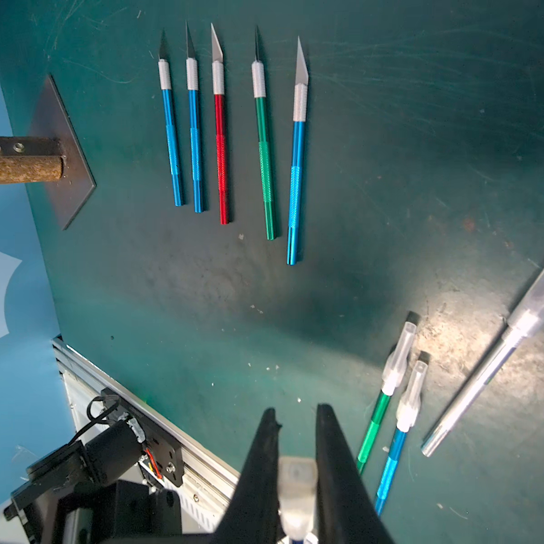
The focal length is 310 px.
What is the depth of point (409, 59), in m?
0.158
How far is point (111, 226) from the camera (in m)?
0.369
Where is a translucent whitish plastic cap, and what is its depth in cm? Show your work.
Pixel: (397, 359)
Opposite edges: (386, 394), (411, 322)
Size in pixels = sqrt((411 - 386)**2 + (394 - 322)**2) = 76 px
Real size ~ 5.1 cm
Distance = focal length * real size / size in pixels = 310 * 5.1 / 76 = 20.8 cm
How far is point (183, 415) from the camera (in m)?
0.374
